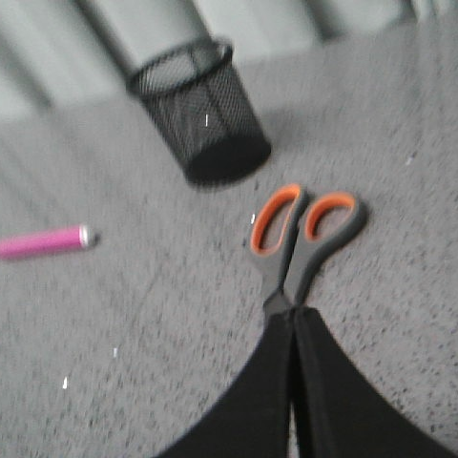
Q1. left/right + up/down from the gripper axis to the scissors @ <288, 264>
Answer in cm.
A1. Left: 0.3 cm / down: 5.6 cm

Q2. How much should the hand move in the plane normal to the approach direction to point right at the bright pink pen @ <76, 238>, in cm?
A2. Left: 17.5 cm / down: 7.8 cm

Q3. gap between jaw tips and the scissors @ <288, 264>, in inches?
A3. 6.7 in

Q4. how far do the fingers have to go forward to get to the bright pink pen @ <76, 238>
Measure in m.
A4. 0.257 m

